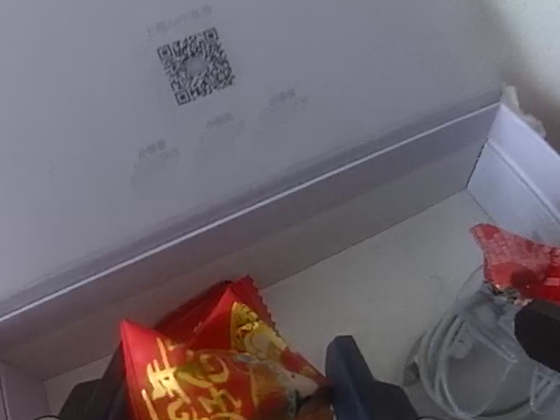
<question>What's the QR code at (x=198, y=66)'s width?</question>
<answer>0.7 inches</answer>
<question>please estimate depth for the QR code at (x=198, y=66)</question>
<answer>4.8 inches</answer>
<question>What's the 3D distance the snack packet at (x=226, y=387) to the QR code at (x=198, y=66)?</question>
<answer>3.5 inches</answer>
